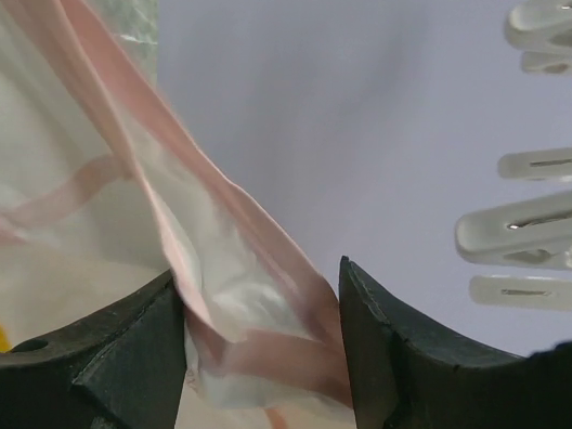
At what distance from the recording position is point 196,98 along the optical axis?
499 mm

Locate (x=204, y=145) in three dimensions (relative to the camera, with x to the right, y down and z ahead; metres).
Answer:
(-0.097, -0.081, 0.502)

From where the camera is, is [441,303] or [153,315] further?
[441,303]

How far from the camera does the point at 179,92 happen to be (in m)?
0.504

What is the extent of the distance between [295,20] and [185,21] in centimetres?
13.3

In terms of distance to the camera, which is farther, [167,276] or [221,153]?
[221,153]

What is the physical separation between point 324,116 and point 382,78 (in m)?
0.070

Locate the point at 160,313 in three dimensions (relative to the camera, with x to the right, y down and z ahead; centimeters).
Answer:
(-3.0, 2.4, 10.3)

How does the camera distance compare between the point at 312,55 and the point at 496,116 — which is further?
the point at 312,55

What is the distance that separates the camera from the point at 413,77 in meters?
0.422

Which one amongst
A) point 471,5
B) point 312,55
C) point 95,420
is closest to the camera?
point 95,420

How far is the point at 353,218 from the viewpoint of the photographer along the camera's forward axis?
0.456 m

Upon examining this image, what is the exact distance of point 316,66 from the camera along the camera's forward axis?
17.76 inches

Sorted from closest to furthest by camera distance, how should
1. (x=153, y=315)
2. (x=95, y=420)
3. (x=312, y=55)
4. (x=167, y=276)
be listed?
(x=95, y=420) → (x=153, y=315) → (x=167, y=276) → (x=312, y=55)

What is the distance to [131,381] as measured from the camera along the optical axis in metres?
0.084

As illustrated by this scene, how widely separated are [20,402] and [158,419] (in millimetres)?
57

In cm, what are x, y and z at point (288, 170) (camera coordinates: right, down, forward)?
(0.3, -4.9, 47.4)

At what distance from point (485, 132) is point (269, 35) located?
0.811 ft

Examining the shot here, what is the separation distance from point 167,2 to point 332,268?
36.2 centimetres

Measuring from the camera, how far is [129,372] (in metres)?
0.083

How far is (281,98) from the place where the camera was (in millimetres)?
468

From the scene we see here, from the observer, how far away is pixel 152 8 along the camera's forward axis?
0.487 metres

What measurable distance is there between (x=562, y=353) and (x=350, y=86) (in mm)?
434
